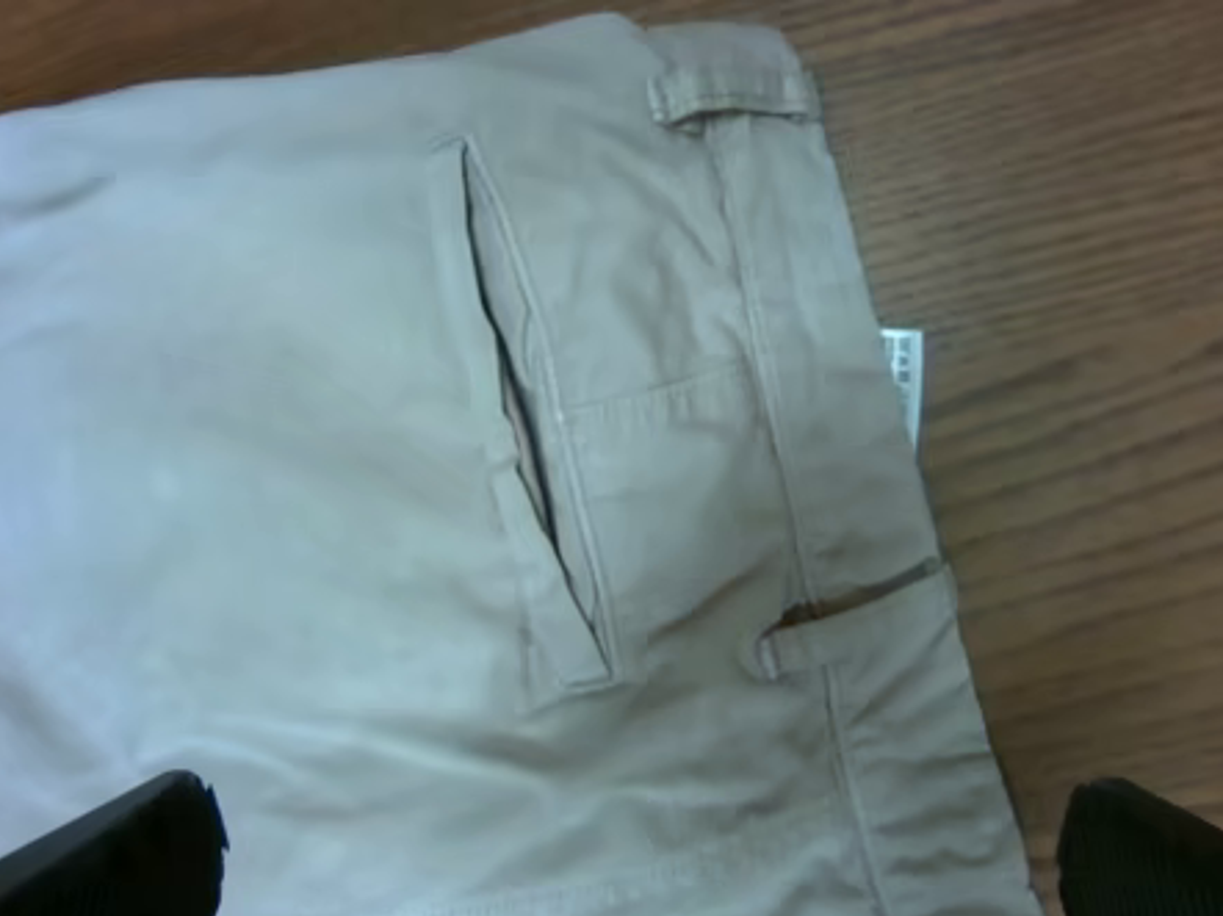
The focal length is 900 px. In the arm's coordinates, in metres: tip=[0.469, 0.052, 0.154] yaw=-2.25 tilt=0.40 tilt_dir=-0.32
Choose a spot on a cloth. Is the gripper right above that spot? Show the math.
Cloth: at (344, 474)
Spot straight below the gripper: (726, 590)
Offset right in the image ≈ -0.114 m
Offset up in the image ≈ 0.031 m
Image right, in the arm's axes = (cos(yaw), sin(yaw)) = (cos(-2.25), sin(-2.25)) = (-0.628, -0.778)
Image up, in the arm's axes = (-sin(yaw), cos(yaw)) = (0.778, -0.628)
Move = offset right × image right + offset up × image up = -0.114 × (-0.628, -0.778) + 0.031 × (0.778, -0.628) = (0.096, 0.069) m
New position = tip + move = (0.469, 0.052) + (0.096, 0.069) = (0.565, 0.121) m
Distance to move = √(0.096² + 0.069²) = 0.118 m
Lined up (within 0.02 m)? 0.118 ≥ 0.02, so no
